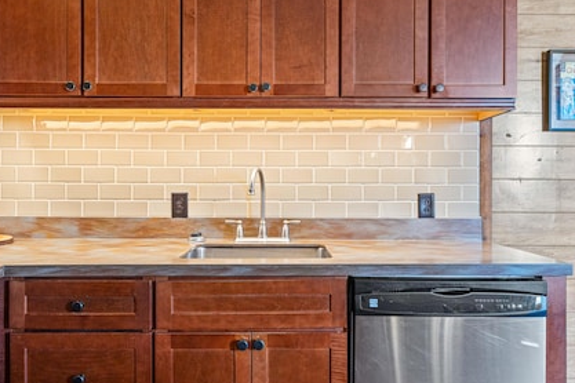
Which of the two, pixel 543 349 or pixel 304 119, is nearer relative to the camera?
pixel 543 349

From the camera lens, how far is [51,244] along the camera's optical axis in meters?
2.21

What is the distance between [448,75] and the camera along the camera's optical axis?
2118mm

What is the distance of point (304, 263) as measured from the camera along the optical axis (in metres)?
1.77

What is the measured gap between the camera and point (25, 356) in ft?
5.70

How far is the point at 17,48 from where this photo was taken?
211 centimetres

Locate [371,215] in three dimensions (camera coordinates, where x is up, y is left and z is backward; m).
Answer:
(-0.11, -0.37, -2.47)

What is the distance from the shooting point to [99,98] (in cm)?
212

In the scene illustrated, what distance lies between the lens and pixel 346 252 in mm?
2008

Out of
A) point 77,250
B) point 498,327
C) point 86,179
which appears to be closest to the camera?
point 498,327

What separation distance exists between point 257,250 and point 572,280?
4.66 feet

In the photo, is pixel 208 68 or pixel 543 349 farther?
pixel 208 68

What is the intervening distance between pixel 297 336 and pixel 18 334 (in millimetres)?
872

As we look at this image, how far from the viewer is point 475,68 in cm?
212

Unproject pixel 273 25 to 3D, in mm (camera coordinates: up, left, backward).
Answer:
(617, 51, -2112)

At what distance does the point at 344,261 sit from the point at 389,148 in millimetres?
843

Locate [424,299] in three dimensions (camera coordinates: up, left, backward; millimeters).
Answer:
(-336, -423, -1723)

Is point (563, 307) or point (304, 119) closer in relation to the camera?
point (563, 307)

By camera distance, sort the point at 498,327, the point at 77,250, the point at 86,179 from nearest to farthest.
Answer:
the point at 498,327
the point at 77,250
the point at 86,179

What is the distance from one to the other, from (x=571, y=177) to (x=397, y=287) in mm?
1241

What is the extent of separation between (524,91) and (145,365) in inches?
76.4

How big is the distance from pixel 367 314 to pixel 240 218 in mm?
895

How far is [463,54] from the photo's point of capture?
2.12 m
